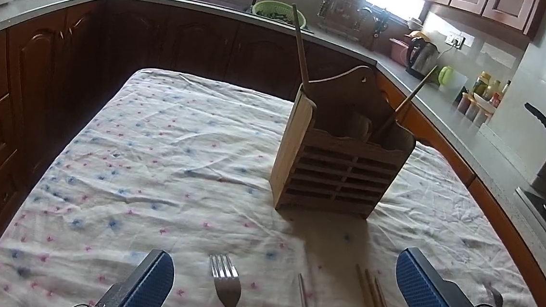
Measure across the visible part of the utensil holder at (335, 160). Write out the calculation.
Actual size: about 19.4 cm
Edges: (334, 212), (362, 64)
Size in the image = sqrt((362 - 334)^2 + (212 - 64)^2) = 151 px
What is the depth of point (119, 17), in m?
1.184
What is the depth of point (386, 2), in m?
1.866
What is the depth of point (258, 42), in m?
1.337
